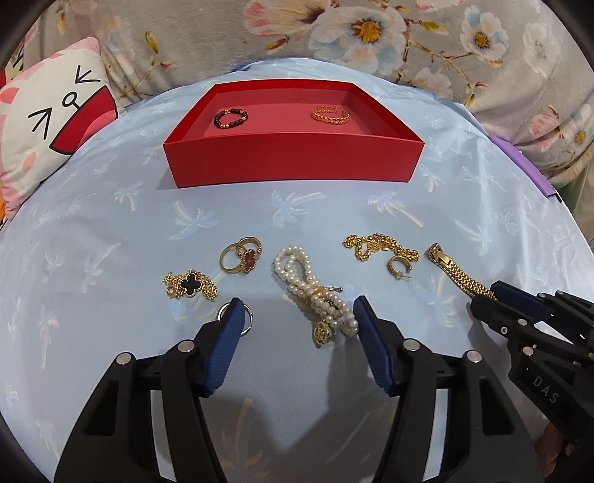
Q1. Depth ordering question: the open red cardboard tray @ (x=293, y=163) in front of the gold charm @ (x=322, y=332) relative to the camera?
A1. no

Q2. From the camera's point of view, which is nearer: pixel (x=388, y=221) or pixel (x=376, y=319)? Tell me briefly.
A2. That would be pixel (x=376, y=319).

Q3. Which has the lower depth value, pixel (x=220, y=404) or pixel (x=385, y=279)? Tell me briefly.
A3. The closer one is pixel (x=220, y=404).

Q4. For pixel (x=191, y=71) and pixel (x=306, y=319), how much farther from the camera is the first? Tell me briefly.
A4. My estimate is 25.6cm.

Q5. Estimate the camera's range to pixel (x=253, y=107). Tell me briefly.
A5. Roughly 33.6cm from the viewpoint.

